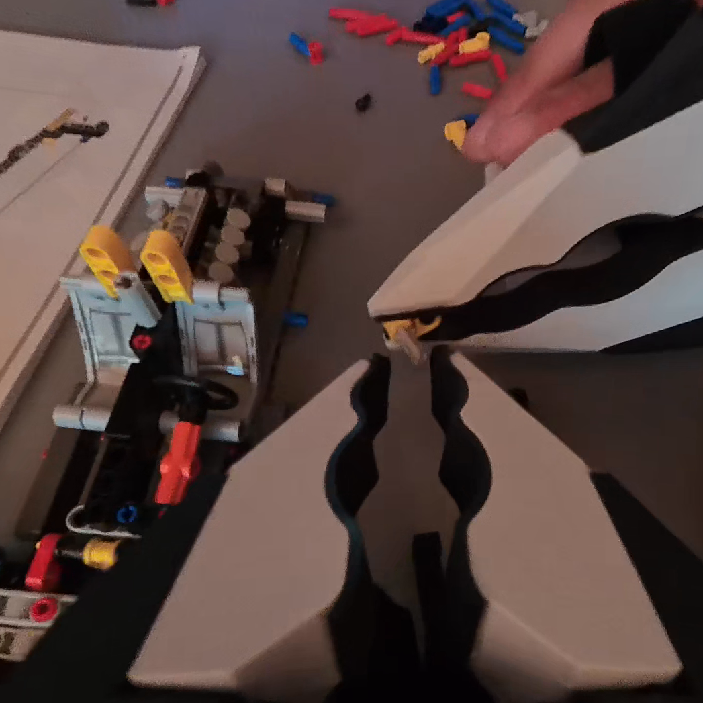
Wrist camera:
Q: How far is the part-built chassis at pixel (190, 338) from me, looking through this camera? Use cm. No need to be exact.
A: 18
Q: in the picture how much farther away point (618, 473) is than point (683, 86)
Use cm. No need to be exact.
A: 6
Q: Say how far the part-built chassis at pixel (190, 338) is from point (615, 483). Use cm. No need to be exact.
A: 14
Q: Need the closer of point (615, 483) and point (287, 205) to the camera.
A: point (615, 483)
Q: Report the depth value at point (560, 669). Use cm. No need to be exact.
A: 6
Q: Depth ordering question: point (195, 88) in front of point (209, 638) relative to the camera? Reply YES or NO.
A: NO.
